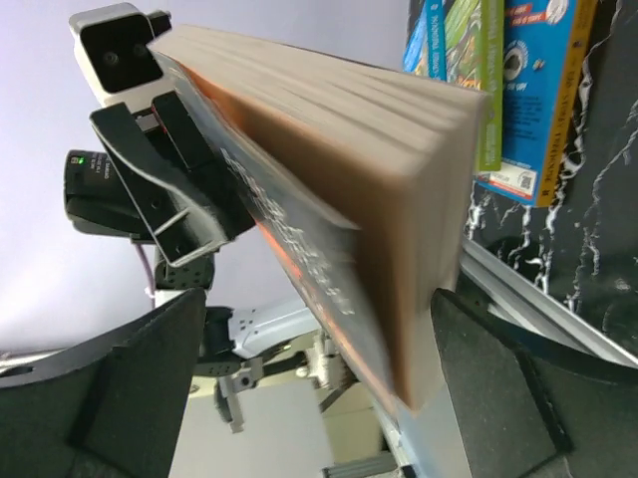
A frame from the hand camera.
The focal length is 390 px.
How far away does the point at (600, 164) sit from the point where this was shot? Approx. 324 millimetres.
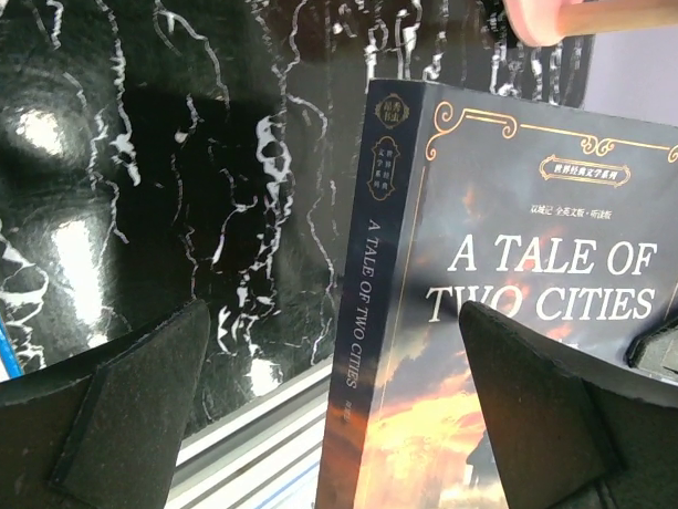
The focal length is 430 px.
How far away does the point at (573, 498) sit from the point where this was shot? Approx. 81 millimetres.
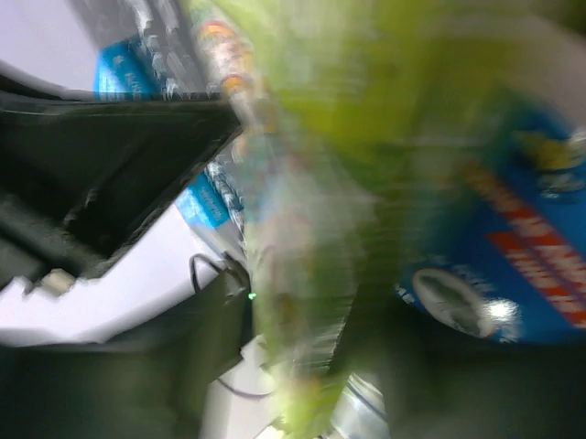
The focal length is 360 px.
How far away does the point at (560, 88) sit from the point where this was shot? Approx. 75 millimetres.
